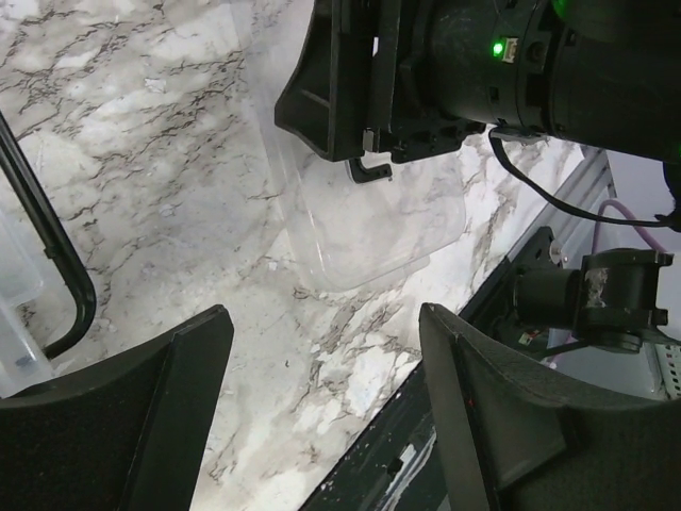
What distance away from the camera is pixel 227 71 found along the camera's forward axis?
0.829 ft

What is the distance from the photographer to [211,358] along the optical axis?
0.417ft

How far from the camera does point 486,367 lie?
3.45 inches

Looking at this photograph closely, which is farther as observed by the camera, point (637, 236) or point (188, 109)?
point (637, 236)

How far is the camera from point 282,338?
0.278 metres

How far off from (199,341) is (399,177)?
263mm

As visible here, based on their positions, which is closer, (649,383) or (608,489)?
(608,489)

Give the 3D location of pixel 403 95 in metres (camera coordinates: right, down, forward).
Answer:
(0.024, -0.066, 0.166)

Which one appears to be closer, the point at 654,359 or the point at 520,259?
the point at 520,259

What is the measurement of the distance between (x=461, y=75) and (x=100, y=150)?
177 millimetres

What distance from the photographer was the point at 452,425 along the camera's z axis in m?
0.109

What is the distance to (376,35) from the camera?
0.166 m

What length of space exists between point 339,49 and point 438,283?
0.258 meters

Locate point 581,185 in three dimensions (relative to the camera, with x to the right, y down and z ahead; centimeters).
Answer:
(32.9, -10.4, 57.4)

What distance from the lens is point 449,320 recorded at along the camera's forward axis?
0.401 feet

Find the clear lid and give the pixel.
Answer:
(384, 228)

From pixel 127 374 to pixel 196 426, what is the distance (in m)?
0.038

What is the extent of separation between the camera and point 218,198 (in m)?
0.250
